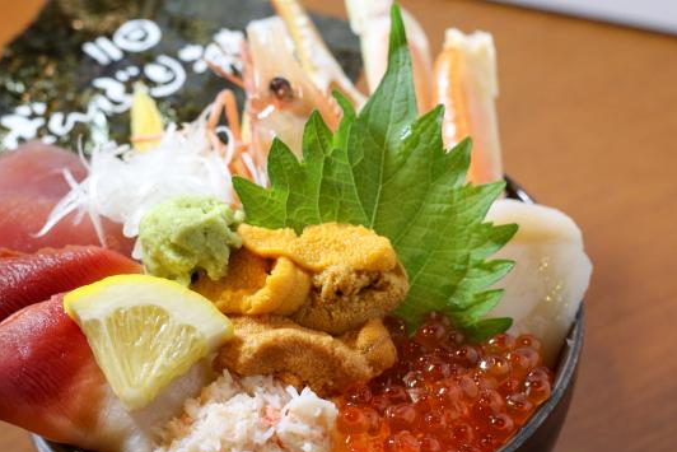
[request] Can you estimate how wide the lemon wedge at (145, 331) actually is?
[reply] 33mm
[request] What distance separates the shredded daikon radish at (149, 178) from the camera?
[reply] 377mm
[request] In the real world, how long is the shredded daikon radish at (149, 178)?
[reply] 55mm
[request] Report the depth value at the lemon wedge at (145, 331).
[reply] 311mm
